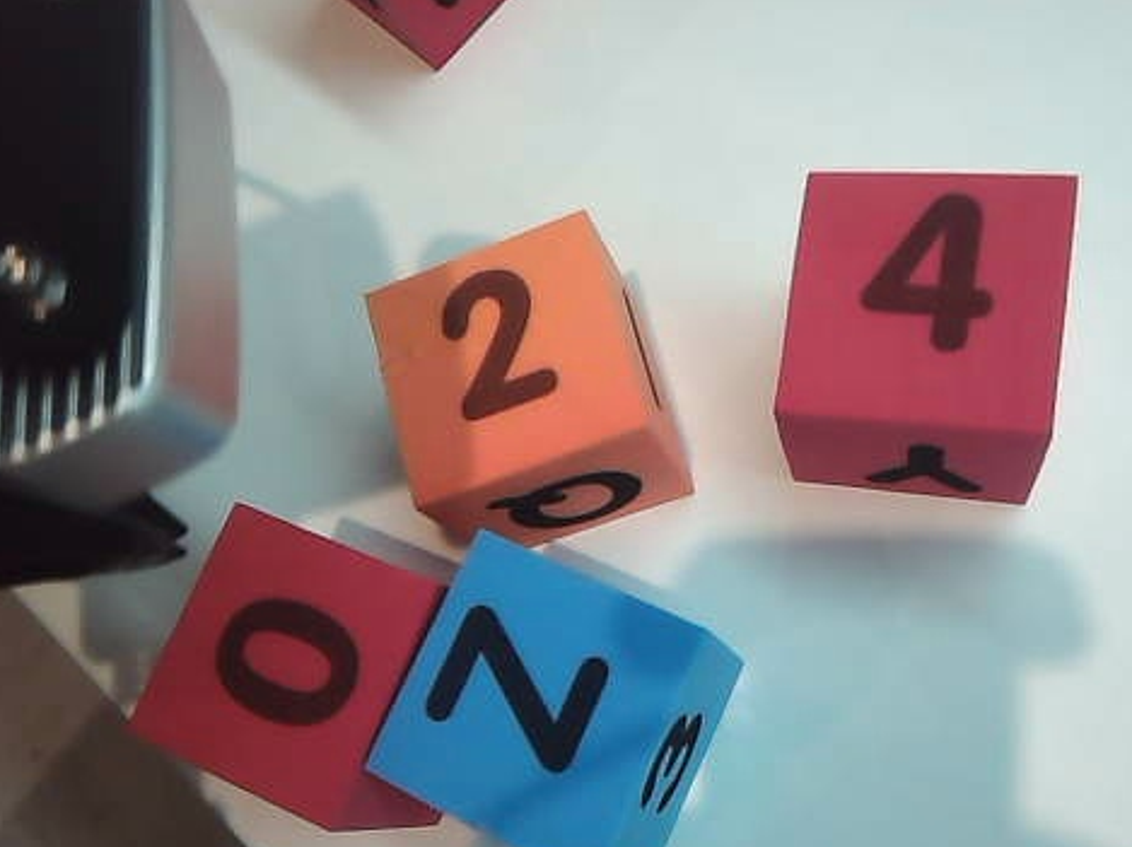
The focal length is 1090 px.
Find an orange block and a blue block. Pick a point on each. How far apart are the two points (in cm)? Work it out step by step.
Orange block: at (534, 421), depth ≈ 21.6 cm
Blue block: at (561, 703), depth ≈ 20.0 cm
Difference in the image plane ≈ 5.3 cm
Depth difference = 21.6 - 20.0 = 1.6 cm
Total distance = √(difference in the image plane² + depth difference²) = √(5.3² + 1.6²) = 5.5 cm
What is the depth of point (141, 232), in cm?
11.1
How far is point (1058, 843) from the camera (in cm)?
21.9
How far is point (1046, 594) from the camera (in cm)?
23.2
